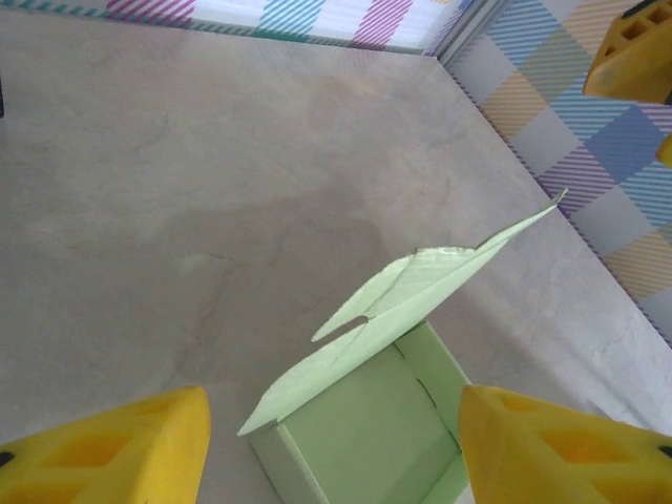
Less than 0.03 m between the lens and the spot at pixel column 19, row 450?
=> No
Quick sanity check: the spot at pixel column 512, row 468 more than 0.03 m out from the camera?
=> Yes
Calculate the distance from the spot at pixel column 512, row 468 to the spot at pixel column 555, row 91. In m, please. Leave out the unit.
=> 0.777
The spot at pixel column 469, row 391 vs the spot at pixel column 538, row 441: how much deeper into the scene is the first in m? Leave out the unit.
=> 0.022
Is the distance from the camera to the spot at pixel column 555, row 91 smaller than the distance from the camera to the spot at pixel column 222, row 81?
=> No
